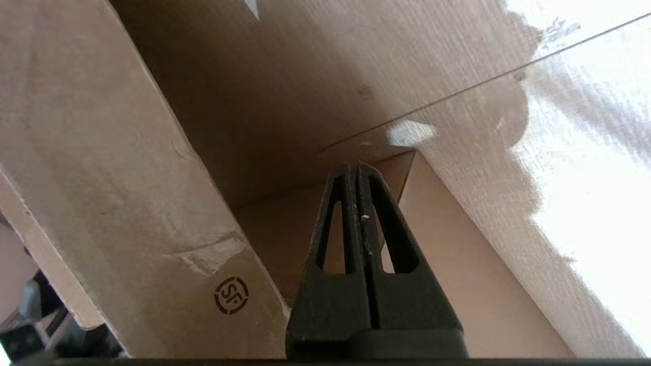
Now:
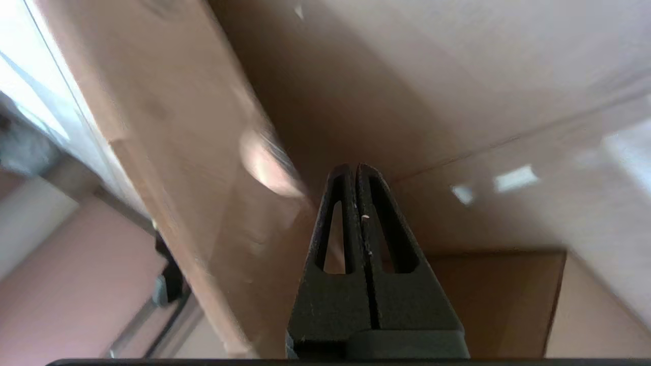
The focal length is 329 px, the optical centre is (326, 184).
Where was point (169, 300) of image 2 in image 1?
[43, 313]
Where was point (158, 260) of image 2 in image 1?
[32, 265]
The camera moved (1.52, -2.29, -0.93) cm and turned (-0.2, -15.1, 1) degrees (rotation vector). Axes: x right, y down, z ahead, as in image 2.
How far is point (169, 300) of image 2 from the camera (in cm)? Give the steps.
Same point in image 1: (43, 313)
Lens distortion: small
Without the rotation = (43, 313) rotated by (0.2, 15.1, -1) degrees = (170, 295)
Shift in y = 295 - 300 = -5 px, too small to triangulate
Depth by eye ≈ 114.8 cm
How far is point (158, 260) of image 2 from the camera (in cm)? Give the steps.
Same point in image 1: (32, 265)
Lens distortion: small
Without the rotation = (32, 265) rotated by (0.2, 15.1, -1) degrees = (162, 254)
Shift in y = 254 - 260 = -6 px, too small to triangulate
Depth by eye ≈ 122.3 cm
